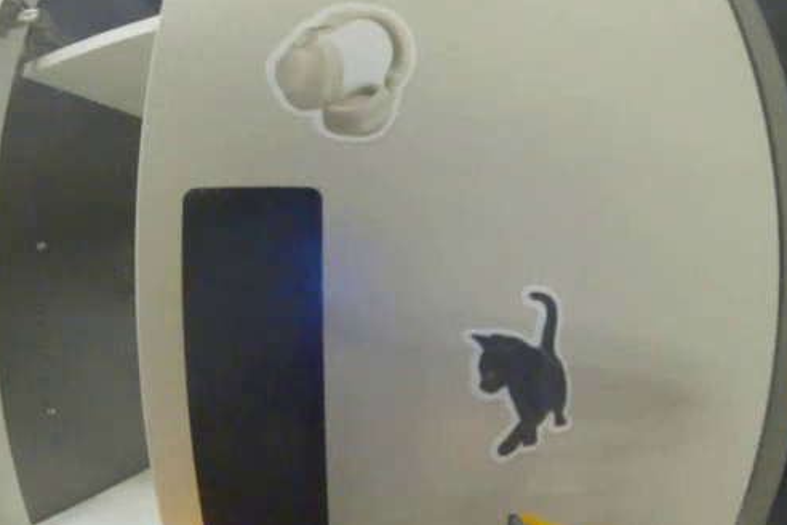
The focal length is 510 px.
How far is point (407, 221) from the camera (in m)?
0.146
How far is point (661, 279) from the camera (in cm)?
15.1
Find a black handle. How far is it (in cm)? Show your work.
Location: (255, 416)
Edge pixels: (190, 426), (326, 422)
Size in the image = sqrt((326 - 190)**2 + (426 - 422)**2) = 136 px
Actual size ~ 3.1 cm
Depth = focal length * actual size / size in the image = 510 * 3.1 / 136 = 11.6 cm
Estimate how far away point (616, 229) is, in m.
0.149
